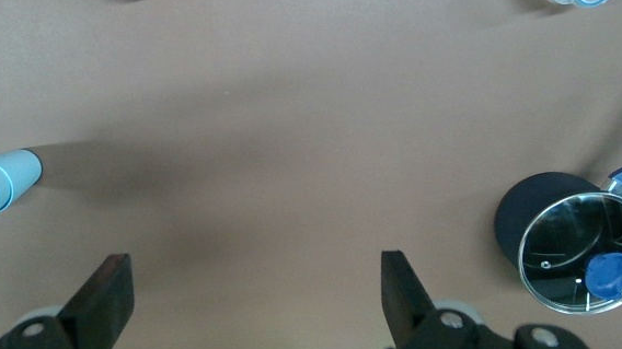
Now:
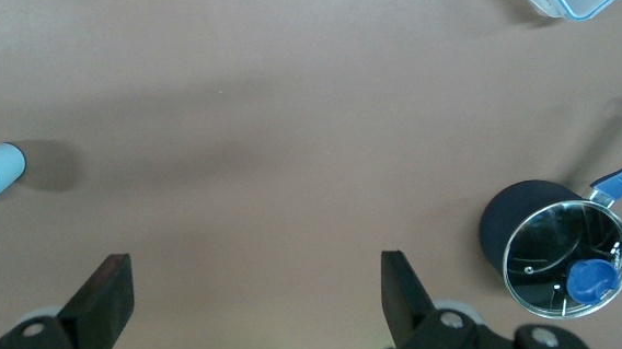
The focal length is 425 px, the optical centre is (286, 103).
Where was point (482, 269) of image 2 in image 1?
[498, 265]
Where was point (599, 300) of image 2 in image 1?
[621, 295]
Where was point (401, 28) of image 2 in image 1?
[406, 22]
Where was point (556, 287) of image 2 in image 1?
[578, 281]
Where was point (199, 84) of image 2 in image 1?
[206, 86]
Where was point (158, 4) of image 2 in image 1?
[162, 8]
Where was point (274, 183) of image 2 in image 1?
[283, 181]
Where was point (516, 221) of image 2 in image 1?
[531, 215]
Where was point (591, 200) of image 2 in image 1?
[610, 192]
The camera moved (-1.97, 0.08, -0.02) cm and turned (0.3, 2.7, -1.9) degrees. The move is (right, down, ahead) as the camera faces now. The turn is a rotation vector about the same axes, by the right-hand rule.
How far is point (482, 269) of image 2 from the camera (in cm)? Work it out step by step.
In image 1: (498, 265)
Lens distortion: small
Corrected for the turn = (498, 265) rotated by (-0.3, -2.7, 1.9) degrees = (469, 270)
Disparity in x = 469 − 482 = -13 px
Pixels from centre = 469 − 286 = 183 px
Depth = (focal length × move right − pixels from centre × move ahead) ÷ disparity = (425 × (-1.97) − 183 × (-0.02)) ÷ (-13) = (-837.25 − (-3.66)) ÷ (-13) = -833.59 ÷ (-13) = 64.1 cm
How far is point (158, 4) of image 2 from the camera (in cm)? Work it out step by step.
In image 1: (162, 8)
Lens distortion: small
Corrected for the turn = (162, 8) rotated by (-0.3, -2.7, 1.9) degrees = (143, 4)
Disparity in x = 143 − 158 = -15 px
Pixels from centre = 143 − 286 = -143 px
Depth = (focal length × move right − pixels from centre × move ahead) ÷ disparity = (425 × (-1.97) − (-143) × (-0.02)) ÷ (-15) = (-837.25 − 2.86) ÷ (-15) = -840.11 ÷ (-15) = 56.0 cm
